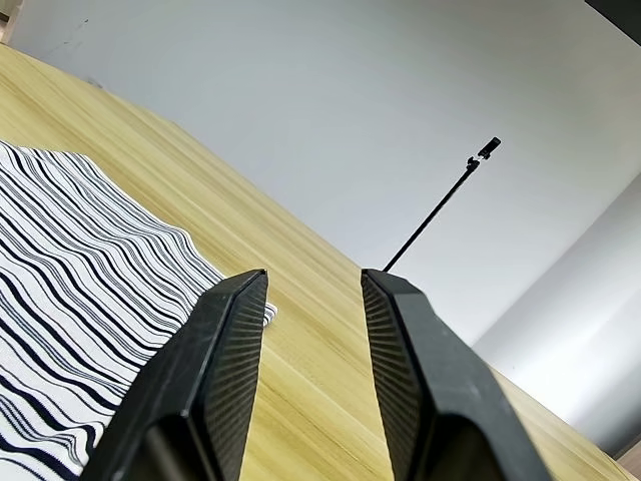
Depth estimate for point [406, 324], please. Reply in plain English.
Point [406, 324] has a depth from the camera of 0.064 metres.
farther from camera: point [329, 280] than point [53, 256]? Answer yes or no.
yes
how much deeper in the frame is point [354, 303] than point [301, 465]
Reply in plain English.
Point [354, 303] is farther from the camera than point [301, 465] by 0.333 metres.
